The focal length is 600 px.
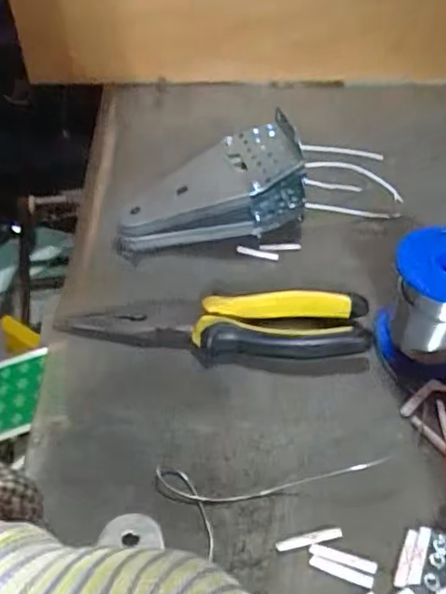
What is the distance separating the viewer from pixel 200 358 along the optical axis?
0.35 meters

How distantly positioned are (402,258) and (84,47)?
0.54 meters

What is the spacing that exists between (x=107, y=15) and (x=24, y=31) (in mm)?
192

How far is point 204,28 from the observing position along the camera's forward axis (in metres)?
0.59

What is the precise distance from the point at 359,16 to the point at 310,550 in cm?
51.4

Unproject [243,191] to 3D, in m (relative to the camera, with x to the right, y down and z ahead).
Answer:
(0.014, -0.069, 0.398)

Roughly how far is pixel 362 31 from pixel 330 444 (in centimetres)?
47.1

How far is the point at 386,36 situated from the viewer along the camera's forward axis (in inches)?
24.96

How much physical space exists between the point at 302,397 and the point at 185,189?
0.17 meters

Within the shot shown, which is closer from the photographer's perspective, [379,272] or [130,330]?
[130,330]

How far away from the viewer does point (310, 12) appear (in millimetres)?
577

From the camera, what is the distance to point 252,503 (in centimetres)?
29.1

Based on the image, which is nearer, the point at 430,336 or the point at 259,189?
the point at 430,336

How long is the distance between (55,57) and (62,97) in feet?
0.72

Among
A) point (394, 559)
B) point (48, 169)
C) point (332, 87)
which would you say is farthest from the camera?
point (48, 169)

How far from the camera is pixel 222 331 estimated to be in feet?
1.14

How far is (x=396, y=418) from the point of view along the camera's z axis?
0.32 m

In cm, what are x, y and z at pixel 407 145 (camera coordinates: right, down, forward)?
(16.1, -13.2, 52.8)

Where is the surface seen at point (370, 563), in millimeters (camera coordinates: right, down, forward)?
(68, 122, 268)

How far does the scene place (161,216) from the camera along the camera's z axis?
1.367 ft

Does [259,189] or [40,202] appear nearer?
[259,189]

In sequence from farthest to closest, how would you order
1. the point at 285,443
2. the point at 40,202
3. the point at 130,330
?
the point at 40,202 > the point at 130,330 > the point at 285,443

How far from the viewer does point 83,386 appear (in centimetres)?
34.2
